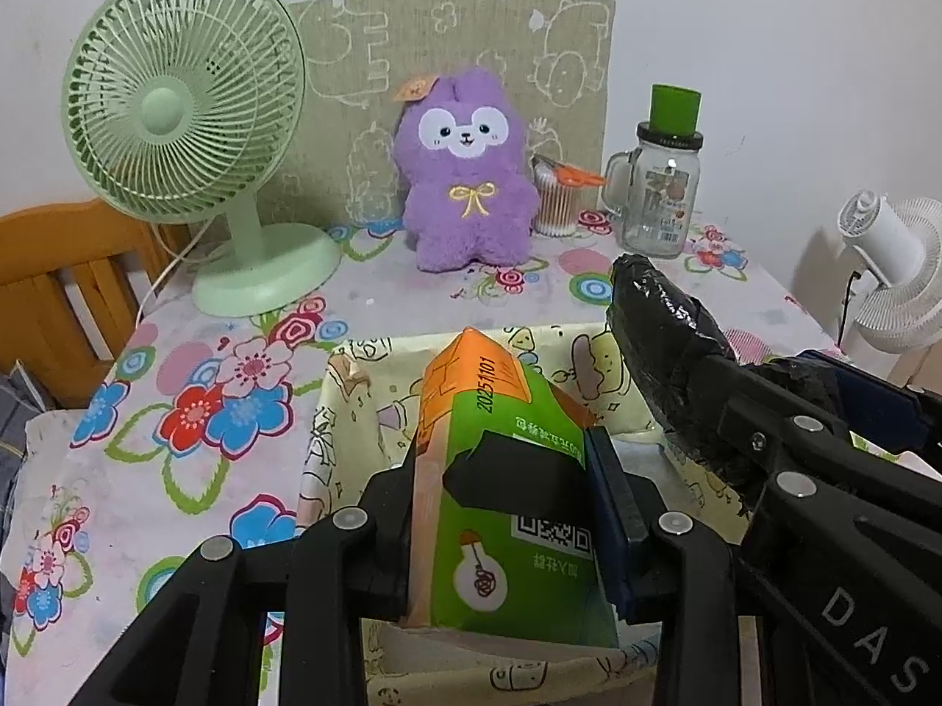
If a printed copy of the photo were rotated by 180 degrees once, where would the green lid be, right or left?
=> left
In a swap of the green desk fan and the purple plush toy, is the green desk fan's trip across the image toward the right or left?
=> right
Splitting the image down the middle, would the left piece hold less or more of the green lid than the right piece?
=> less
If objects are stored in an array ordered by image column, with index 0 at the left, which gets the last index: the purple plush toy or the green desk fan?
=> the purple plush toy
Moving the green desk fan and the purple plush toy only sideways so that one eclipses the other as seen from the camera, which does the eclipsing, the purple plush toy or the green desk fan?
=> the green desk fan
